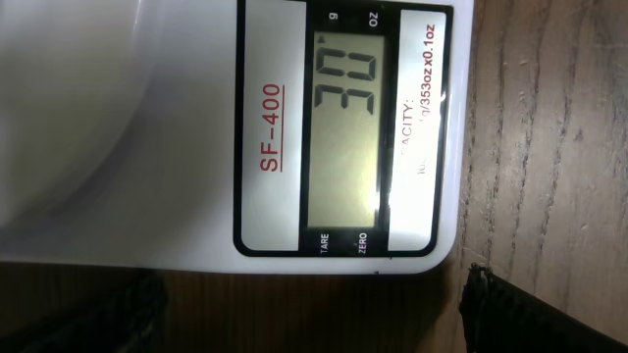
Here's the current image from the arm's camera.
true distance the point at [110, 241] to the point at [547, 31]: 144 millimeters
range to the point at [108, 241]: 87 millimeters
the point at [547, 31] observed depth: 98 millimeters
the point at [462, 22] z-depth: 87 millimeters
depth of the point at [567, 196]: 102 millimeters
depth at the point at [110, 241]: 87 millimeters
